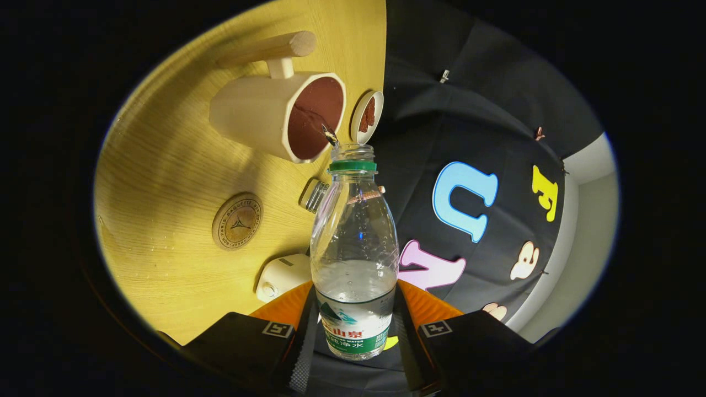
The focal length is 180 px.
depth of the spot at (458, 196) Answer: 0.633 m
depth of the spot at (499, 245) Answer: 0.602 m
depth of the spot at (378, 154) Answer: 0.674 m
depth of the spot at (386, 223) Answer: 0.104 m
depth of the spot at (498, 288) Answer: 0.580 m
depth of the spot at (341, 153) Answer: 0.105 m
